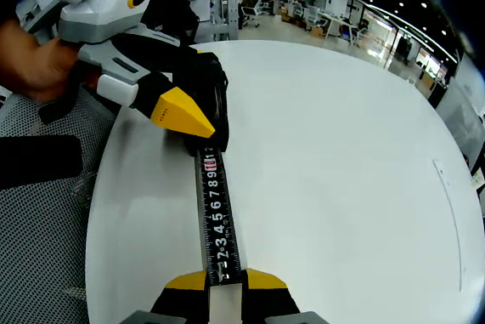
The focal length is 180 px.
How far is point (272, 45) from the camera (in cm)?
36.0
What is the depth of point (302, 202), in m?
0.15
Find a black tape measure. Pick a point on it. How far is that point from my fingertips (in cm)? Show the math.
Where the fingertips would meet: pixel (231, 263), depth ≈ 12.5 cm
Black tape measure: pixel (222, 264), depth ≈ 11.2 cm
Forward = object depth - fingertip depth = 11.2 - 12.5 = -1.3 cm
Right of the fingertips ≈ -0.6 cm
Down from the fingertips ≈ -0.6 cm
Total distance = √(forward² + right² + down²) = √((-1.3)² + (-0.6)² + (-0.6)²) = 1.6 cm
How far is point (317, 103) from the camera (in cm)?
21.9
